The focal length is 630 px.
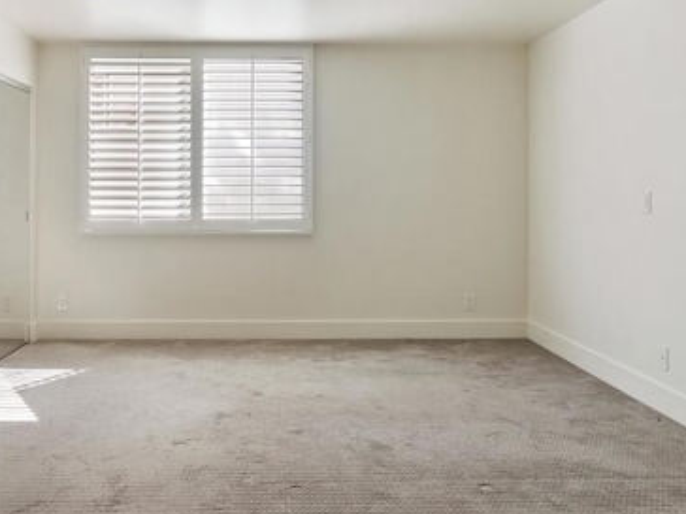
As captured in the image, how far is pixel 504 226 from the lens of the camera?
217 inches

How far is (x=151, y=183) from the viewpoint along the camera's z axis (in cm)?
517

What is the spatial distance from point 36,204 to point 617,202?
173 inches

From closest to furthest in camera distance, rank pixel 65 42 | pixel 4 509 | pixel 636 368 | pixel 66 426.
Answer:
pixel 4 509 → pixel 66 426 → pixel 636 368 → pixel 65 42

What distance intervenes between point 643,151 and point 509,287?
6.32 ft

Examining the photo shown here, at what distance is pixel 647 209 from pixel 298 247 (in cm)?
264

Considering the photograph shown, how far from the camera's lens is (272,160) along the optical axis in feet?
17.3

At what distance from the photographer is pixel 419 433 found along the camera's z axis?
3377mm

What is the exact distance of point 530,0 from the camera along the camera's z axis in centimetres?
416

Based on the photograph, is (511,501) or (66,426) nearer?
(511,501)

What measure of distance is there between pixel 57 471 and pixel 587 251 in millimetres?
3596

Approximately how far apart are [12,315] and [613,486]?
425 cm

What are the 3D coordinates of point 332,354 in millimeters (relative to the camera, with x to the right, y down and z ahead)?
(-93, 744, 4951)

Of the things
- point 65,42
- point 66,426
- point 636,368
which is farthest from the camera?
point 65,42

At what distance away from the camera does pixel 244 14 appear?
14.0 feet

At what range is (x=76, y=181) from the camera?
5125 mm

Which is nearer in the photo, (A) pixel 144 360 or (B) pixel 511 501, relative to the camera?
(B) pixel 511 501

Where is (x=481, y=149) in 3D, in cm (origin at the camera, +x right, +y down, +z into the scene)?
(117, -93, 544)

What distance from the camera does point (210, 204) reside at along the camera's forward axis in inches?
206

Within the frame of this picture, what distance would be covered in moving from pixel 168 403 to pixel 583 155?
128 inches

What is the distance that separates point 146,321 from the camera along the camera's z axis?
526cm

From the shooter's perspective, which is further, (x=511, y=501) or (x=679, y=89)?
(x=679, y=89)

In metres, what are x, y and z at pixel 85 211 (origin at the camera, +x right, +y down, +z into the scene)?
(-2.16, -0.38, 5.13)
